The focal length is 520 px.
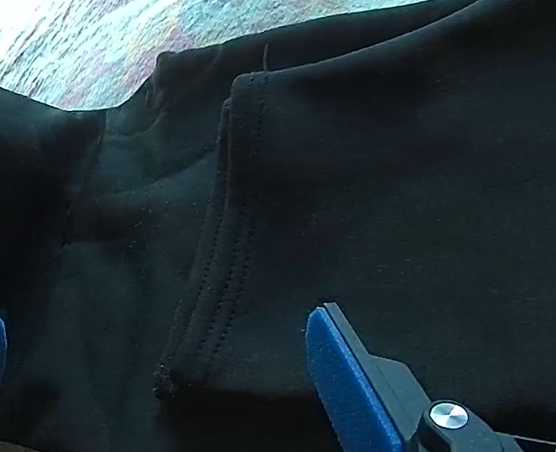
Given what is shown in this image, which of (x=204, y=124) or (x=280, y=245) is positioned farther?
(x=204, y=124)

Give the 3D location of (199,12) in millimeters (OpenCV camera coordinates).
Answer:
(-53, -155, 352)

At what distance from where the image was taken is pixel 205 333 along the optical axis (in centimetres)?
18.4

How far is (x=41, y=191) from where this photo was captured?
26.8 centimetres

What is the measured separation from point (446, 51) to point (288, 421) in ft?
0.438

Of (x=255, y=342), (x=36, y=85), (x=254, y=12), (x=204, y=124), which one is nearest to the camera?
(x=255, y=342)

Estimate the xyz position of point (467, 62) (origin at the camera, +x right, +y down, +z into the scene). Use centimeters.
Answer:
(6.8, -5.4, 16.7)

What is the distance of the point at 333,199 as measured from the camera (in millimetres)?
185

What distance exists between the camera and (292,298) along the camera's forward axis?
0.179m

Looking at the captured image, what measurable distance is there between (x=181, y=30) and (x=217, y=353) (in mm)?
264

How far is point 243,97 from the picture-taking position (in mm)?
210

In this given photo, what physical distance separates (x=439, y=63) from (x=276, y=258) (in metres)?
0.091

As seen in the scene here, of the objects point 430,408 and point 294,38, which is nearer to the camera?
point 430,408

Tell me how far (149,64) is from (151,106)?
0.274 feet

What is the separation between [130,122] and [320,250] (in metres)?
0.176

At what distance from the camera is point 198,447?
0.171 m

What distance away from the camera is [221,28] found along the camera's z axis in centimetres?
32.5

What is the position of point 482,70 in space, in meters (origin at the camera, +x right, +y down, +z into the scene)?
(0.072, -0.050, 0.163)

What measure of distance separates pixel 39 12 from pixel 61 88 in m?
0.324

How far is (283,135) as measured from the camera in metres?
0.199

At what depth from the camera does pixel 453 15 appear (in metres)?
0.174

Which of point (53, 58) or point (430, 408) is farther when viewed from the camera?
point (53, 58)

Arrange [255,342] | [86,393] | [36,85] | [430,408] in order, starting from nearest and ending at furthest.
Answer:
[430,408], [255,342], [86,393], [36,85]
